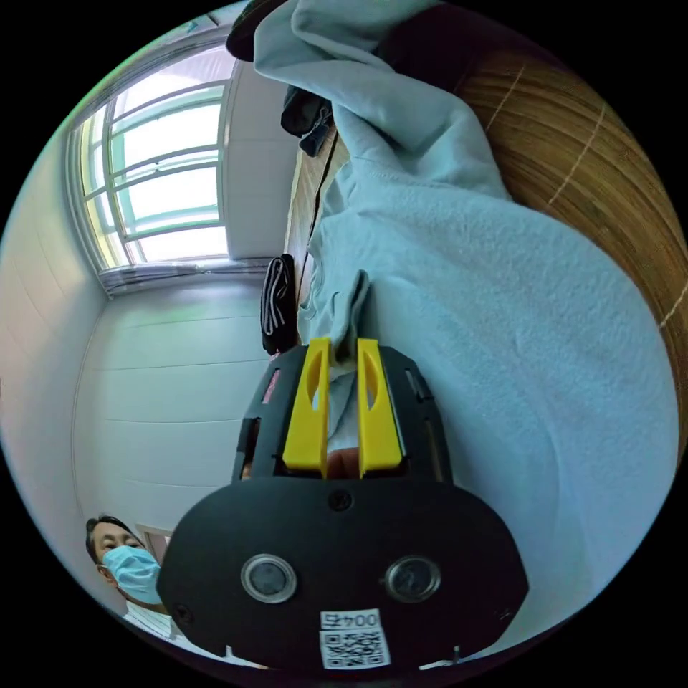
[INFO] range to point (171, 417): 1.5 m.
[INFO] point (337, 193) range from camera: 0.3 m.
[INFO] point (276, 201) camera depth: 1.7 m.
